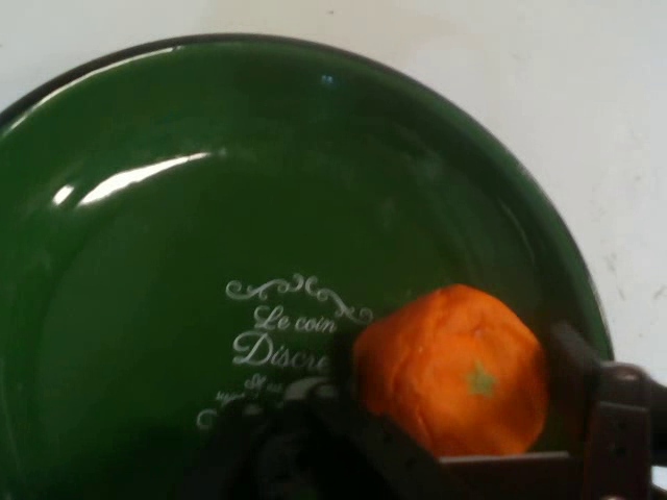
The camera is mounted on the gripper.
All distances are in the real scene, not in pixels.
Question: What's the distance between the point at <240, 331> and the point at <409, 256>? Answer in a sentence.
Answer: The Euclidean distance from the point at <240, 331> to the point at <409, 256> measures 70 mm.

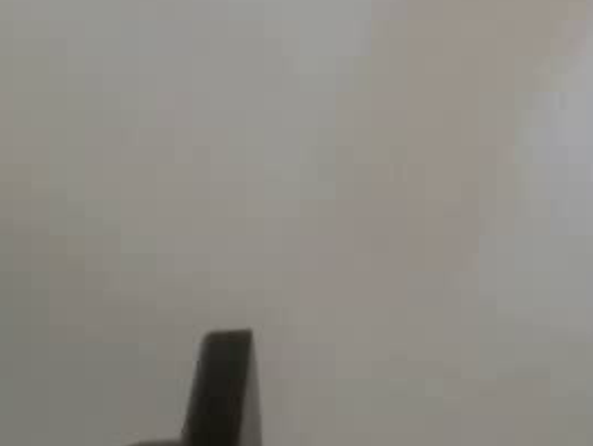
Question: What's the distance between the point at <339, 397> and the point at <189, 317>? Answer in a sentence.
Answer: The Euclidean distance from the point at <339, 397> to the point at <189, 317> measures 60 mm.

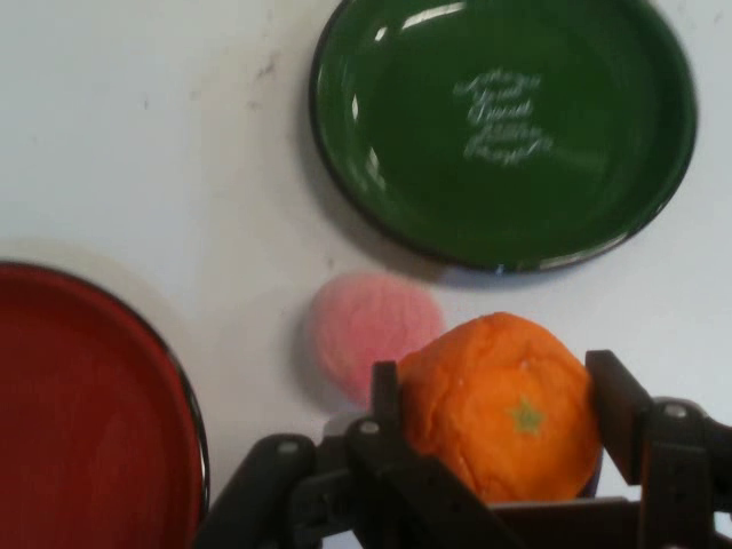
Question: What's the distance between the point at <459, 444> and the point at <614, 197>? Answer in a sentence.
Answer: The Euclidean distance from the point at <459, 444> to the point at <614, 197> measures 291 mm.

